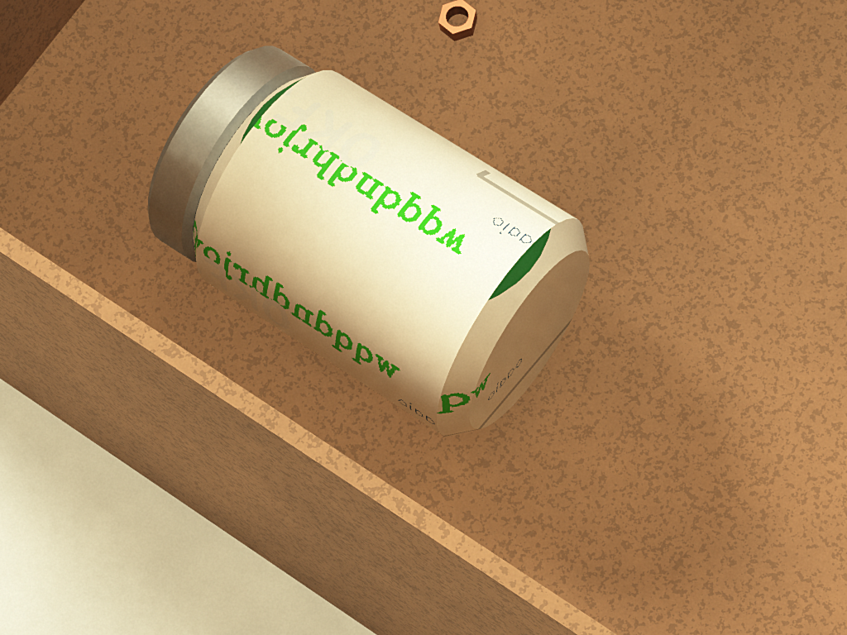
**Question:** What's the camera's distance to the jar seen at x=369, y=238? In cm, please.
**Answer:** 70.8 centimetres

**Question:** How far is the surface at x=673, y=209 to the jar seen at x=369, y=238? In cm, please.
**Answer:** 10.4 centimetres

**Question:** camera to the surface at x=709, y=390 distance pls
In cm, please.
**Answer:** 75.2 centimetres

